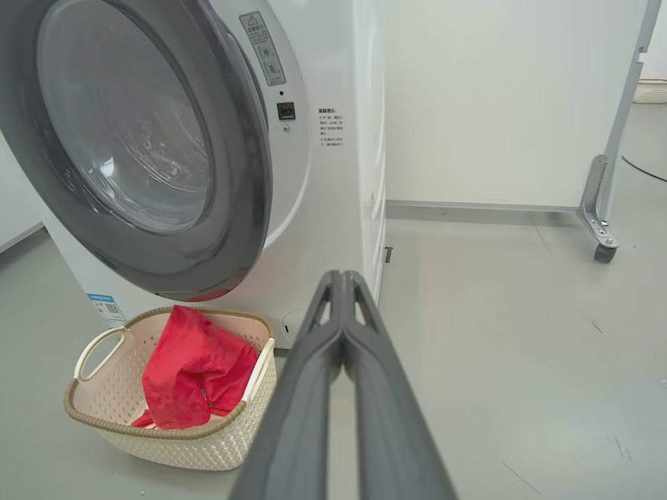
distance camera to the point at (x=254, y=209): 36.1 centimeters.
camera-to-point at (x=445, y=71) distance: 86.5 centimeters.
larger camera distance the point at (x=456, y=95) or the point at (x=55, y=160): The point at (x=456, y=95).
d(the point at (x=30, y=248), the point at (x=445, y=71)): 146.2 centimeters.
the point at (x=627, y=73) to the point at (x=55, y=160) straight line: 116.2 centimeters.
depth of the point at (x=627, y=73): 78.3 centimeters.
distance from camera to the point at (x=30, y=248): 116.9 centimeters.
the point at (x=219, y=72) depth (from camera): 31.2 centimeters.
